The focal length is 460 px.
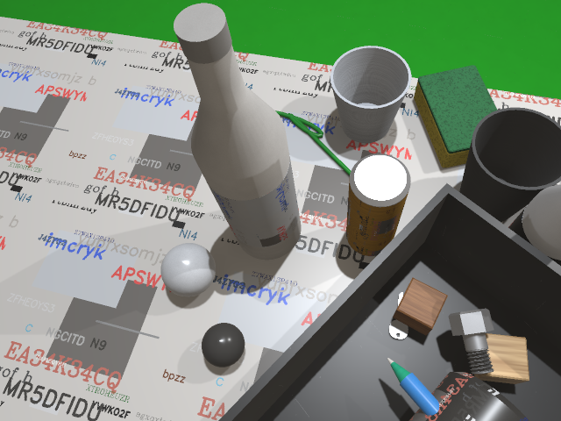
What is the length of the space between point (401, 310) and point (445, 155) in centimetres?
19.5

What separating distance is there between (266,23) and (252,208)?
4.928 feet

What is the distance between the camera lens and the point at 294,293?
0.497 m

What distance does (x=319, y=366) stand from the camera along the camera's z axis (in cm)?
45.9

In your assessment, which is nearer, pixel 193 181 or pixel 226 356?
pixel 226 356

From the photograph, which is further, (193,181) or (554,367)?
(193,181)

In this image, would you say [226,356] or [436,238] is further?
[436,238]

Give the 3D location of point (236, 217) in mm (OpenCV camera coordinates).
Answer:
(-40, 7, 420)

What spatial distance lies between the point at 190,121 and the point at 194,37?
1.183 feet

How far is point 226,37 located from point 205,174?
12.4 centimetres

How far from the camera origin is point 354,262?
504 mm

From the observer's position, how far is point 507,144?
0.481m

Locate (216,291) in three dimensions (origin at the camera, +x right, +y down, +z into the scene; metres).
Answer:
(-0.070, 0.089, 0.507)

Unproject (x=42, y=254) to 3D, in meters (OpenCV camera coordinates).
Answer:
(-0.279, 0.052, 0.549)

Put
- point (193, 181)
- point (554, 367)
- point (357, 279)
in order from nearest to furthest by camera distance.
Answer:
point (357, 279) < point (554, 367) < point (193, 181)

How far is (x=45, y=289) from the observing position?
0.530 metres

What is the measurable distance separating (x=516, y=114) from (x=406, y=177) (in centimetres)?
15.1

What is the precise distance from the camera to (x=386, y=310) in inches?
18.72

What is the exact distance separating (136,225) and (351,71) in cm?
31.5

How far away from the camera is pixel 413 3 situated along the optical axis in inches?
66.59

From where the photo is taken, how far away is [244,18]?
1746 millimetres

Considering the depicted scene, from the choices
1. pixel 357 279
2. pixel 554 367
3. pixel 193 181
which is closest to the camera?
pixel 357 279

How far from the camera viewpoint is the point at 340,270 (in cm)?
50.2
